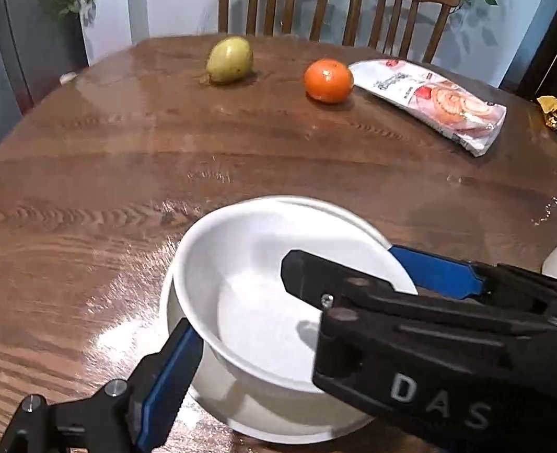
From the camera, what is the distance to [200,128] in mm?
315

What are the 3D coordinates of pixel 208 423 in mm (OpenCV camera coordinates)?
(-44, 116, 162)

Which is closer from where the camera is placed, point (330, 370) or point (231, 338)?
point (330, 370)

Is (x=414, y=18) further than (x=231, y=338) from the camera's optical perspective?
Yes

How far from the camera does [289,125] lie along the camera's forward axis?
33.2cm

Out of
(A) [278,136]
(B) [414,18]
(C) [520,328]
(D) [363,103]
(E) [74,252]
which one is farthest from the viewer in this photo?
(B) [414,18]

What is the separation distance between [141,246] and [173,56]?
0.335 m

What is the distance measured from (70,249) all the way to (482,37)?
1.611 m

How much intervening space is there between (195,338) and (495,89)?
714 millimetres

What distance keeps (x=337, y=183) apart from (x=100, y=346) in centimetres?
23.5

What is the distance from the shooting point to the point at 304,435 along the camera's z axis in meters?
0.119

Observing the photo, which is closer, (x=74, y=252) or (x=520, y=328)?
(x=520, y=328)

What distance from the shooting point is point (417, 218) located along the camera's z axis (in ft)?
0.895

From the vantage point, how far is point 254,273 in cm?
17.7

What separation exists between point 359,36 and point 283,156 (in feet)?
3.407

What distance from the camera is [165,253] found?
0.746 feet

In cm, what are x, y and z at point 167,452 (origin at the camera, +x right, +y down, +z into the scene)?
(-6.9, 13.2, 14.8)

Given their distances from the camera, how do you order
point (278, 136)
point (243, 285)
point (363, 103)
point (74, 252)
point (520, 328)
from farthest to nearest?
point (363, 103) > point (278, 136) > point (74, 252) > point (243, 285) > point (520, 328)

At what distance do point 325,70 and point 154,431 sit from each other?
0.362 meters

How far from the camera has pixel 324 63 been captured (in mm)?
336

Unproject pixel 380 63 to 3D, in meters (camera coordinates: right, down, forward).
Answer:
(0.152, -0.254, 0.431)

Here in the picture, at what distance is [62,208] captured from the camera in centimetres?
24.2

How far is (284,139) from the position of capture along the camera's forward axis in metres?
0.316
